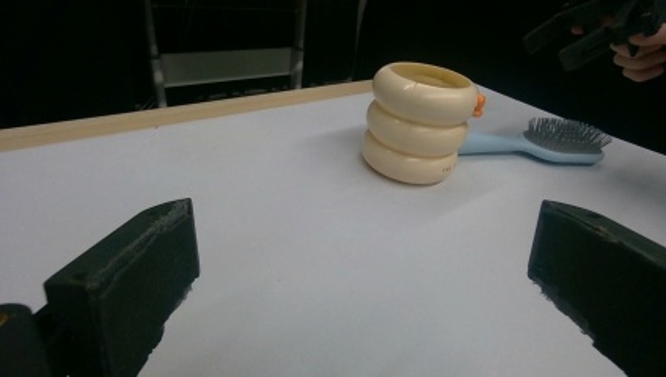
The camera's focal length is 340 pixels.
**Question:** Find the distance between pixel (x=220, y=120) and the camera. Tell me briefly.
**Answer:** The camera is 0.407 m from pixel (x=220, y=120).

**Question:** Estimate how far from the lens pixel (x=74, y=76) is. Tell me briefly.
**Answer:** The depth is 1.161 m.

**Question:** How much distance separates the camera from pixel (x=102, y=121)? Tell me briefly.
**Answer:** Its depth is about 0.373 m.

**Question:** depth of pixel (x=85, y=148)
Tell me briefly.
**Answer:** It's about 0.325 m away.

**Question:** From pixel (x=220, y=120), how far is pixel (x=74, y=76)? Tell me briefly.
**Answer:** Around 1.110 m, point to point.

